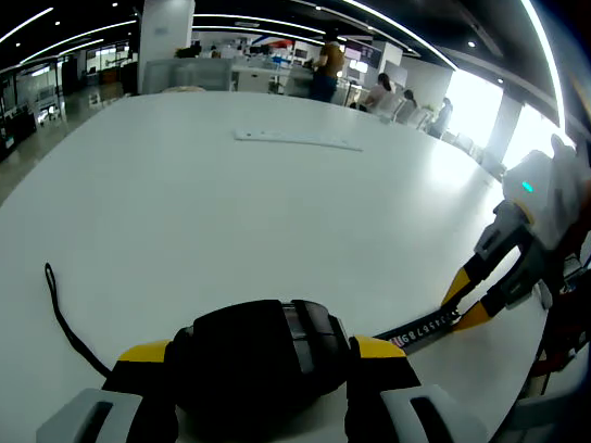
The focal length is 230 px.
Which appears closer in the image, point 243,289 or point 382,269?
point 243,289

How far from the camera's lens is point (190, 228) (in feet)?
0.706

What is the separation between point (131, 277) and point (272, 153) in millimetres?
304

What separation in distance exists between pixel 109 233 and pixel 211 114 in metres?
0.459

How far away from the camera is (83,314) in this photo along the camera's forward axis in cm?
11.3

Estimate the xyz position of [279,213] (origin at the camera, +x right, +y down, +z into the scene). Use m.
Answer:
(-0.018, -0.009, 0.265)

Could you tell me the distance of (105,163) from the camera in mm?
274

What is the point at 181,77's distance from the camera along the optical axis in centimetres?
84.0

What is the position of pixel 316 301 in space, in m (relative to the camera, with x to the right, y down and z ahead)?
(0.019, 0.067, 0.186)

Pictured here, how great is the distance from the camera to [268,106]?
69.8cm

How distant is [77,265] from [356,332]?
10.29 inches

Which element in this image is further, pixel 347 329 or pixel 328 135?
pixel 328 135

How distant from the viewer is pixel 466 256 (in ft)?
0.970

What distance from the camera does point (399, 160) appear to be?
56.3 cm

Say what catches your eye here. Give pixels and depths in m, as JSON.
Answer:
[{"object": "black tape measure case", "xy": [253, 363], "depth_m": 0.064}]

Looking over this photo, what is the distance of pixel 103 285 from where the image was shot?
139 mm

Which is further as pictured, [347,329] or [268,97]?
[268,97]

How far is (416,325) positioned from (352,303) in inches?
2.61
